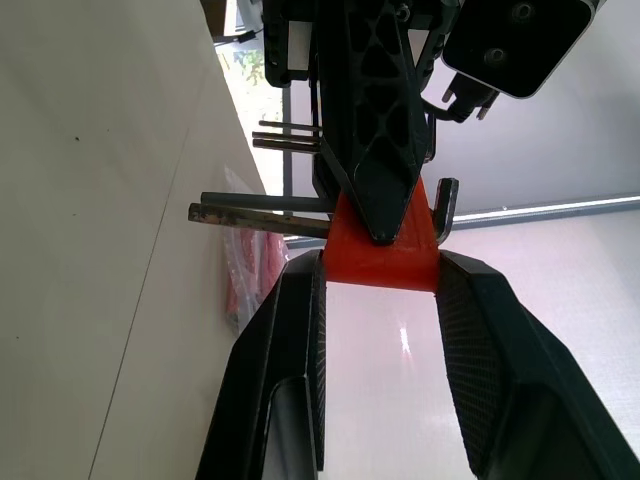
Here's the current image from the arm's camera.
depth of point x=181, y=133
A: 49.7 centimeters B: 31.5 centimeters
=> A
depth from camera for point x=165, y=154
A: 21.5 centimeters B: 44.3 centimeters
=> B
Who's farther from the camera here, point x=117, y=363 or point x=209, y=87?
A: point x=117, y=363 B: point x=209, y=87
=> B
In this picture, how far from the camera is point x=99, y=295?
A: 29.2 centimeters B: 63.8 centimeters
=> A
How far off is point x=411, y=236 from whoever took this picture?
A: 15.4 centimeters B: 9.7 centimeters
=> B
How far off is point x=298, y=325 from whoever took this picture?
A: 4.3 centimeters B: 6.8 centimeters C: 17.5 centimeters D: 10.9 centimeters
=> B
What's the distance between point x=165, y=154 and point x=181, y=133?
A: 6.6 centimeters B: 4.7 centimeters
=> A
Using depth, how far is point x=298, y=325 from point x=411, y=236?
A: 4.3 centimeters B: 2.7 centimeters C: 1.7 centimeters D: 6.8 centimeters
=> A
